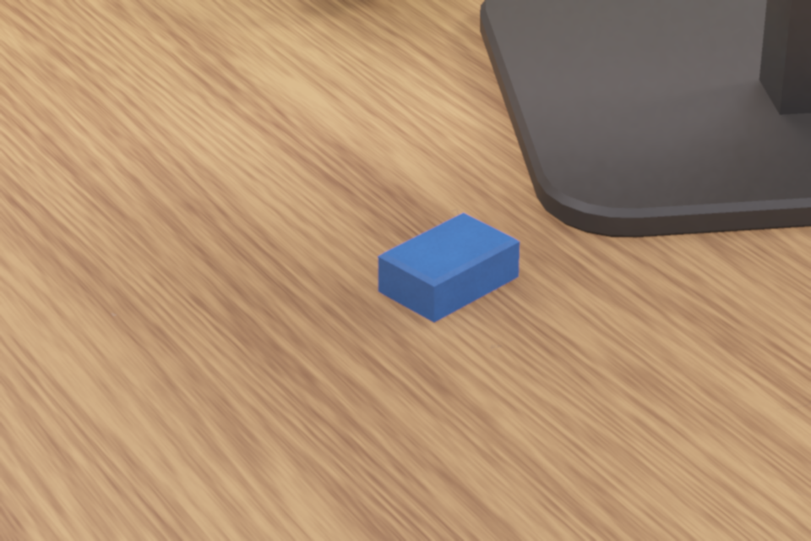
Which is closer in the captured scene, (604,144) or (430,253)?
(430,253)

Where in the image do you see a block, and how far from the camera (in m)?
(448, 266), 0.568 m

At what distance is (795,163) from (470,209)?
0.10 metres

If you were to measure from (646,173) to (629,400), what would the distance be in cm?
10.5

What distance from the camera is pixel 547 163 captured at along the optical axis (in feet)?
2.05

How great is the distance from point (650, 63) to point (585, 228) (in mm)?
99

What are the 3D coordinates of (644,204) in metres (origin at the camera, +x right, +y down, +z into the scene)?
(0.070, -0.019, 0.604)

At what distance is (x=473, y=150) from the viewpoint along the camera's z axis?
2.147ft

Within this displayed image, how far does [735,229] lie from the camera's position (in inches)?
23.95

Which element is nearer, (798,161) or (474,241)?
(474,241)

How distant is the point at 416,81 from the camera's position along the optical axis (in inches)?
27.39

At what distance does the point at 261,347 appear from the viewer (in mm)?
559

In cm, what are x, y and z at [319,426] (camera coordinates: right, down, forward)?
(-2.2, 4.0, 52.8)

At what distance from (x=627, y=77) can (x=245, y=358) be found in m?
0.19

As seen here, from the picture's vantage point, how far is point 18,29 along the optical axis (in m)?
0.73

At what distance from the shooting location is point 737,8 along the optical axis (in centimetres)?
72.1

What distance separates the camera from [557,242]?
0.61 meters

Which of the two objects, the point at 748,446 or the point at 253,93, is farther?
the point at 253,93
